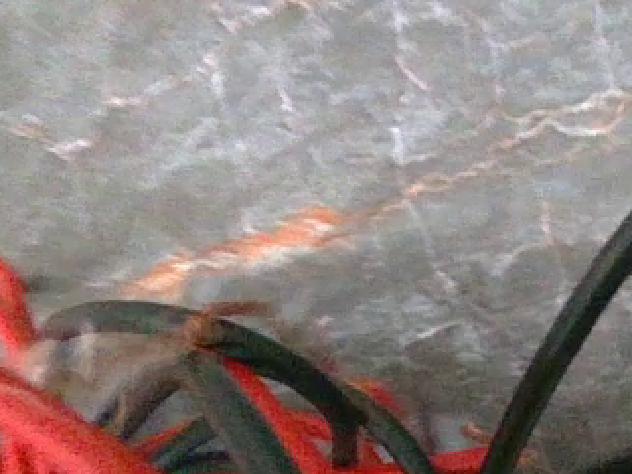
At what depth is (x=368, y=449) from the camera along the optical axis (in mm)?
94

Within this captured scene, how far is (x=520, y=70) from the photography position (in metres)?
0.09

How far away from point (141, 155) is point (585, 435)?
86 mm

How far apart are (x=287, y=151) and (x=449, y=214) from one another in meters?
0.03

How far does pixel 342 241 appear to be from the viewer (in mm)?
110

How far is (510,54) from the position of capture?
0.09 m

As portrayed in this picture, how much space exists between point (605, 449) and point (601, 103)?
0.132ft

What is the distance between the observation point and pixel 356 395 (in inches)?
3.83

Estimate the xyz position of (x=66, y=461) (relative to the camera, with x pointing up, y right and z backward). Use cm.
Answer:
(-1.8, -2.0, -6.6)

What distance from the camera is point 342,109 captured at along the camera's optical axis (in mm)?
109

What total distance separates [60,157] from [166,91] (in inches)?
1.20

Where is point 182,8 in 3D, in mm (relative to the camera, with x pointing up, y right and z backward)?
(35, -20, -128)

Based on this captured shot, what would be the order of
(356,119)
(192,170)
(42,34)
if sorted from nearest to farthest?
(356,119) → (192,170) → (42,34)

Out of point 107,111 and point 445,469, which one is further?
point 107,111

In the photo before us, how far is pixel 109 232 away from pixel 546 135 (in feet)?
0.27

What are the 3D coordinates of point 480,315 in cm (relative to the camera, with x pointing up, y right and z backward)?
(-1.0, 2.1, -9.6)

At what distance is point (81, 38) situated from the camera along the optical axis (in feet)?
0.47

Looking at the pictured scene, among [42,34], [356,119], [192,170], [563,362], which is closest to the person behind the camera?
[563,362]

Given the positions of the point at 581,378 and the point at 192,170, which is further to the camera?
the point at 192,170

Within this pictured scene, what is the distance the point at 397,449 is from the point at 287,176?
4.5cm

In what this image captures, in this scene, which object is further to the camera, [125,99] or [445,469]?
[125,99]

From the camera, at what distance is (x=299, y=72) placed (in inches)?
4.47

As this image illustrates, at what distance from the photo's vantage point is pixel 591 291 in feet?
0.28
